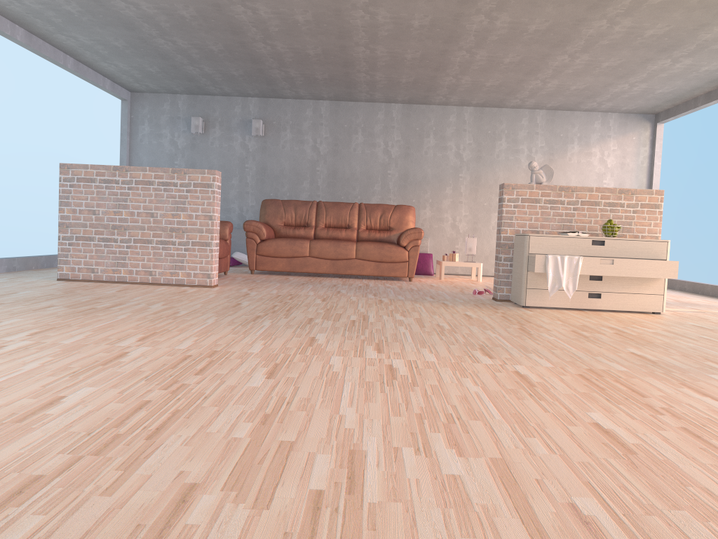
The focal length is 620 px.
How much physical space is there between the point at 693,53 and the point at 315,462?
20.7ft

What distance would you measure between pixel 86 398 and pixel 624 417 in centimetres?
170

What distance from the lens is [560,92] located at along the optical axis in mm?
7955

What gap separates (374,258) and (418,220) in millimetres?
1948

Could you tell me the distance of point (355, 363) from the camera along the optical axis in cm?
264

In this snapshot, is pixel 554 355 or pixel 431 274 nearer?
pixel 554 355

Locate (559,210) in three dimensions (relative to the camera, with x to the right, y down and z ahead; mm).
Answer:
(1781, -519, 5512)

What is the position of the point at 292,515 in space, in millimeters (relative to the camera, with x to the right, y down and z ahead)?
(-128, 474, 1199)

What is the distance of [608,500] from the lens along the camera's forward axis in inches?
52.6

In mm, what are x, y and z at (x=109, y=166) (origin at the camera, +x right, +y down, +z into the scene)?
(-2231, -919, 5565)

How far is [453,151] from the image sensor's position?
359 inches

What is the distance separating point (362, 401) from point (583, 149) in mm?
8061

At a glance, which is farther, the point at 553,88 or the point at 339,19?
the point at 553,88

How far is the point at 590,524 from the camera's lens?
1219 mm

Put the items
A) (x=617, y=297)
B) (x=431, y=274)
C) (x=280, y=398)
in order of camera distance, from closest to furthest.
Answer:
(x=280, y=398)
(x=617, y=297)
(x=431, y=274)

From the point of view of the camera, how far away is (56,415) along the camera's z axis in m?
1.75

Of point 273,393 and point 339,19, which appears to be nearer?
point 273,393

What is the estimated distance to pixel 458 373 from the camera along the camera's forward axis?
252 centimetres

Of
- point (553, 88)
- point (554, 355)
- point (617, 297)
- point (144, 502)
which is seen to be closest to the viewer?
point (144, 502)

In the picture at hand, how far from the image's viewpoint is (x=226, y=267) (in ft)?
23.3

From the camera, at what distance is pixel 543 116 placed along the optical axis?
9.06 m

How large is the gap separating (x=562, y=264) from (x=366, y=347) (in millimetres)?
2441

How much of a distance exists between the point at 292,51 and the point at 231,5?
1367mm
